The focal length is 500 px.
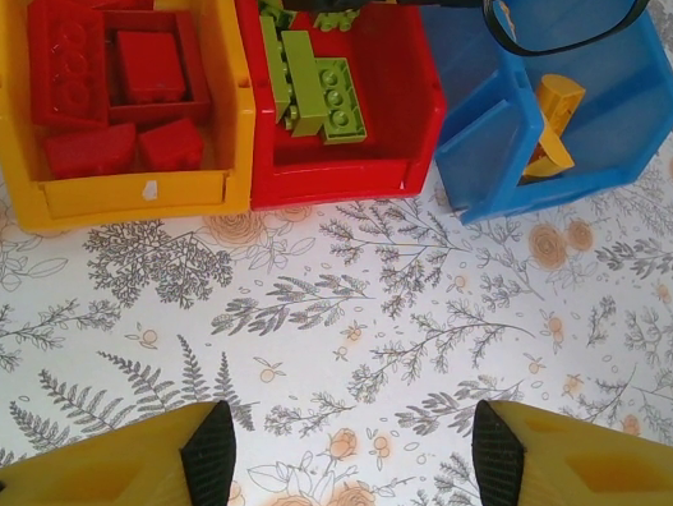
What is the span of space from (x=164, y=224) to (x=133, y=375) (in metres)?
0.09

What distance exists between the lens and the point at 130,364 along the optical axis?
28.4cm

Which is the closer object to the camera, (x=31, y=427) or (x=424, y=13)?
(x=31, y=427)

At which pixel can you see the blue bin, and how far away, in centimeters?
[621, 88], 37.1 centimeters

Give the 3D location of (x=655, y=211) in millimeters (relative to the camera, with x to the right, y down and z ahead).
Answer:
(311, -40, 475)

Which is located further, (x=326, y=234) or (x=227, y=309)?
(x=326, y=234)

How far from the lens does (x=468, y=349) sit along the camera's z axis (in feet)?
1.20

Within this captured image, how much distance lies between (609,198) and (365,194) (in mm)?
268

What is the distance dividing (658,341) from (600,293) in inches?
2.92

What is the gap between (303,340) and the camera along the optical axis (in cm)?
32.3

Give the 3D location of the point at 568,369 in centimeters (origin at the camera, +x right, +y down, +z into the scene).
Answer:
(18.5, 9.3, 39.4)

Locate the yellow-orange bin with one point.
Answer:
(123,197)

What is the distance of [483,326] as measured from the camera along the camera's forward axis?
1.228 ft

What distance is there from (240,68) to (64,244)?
0.14m

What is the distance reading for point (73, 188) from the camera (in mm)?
253

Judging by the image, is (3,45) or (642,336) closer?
(3,45)

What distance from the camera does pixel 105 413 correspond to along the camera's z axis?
274 millimetres

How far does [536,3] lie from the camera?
0.42m

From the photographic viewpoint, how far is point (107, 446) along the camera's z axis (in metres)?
0.07
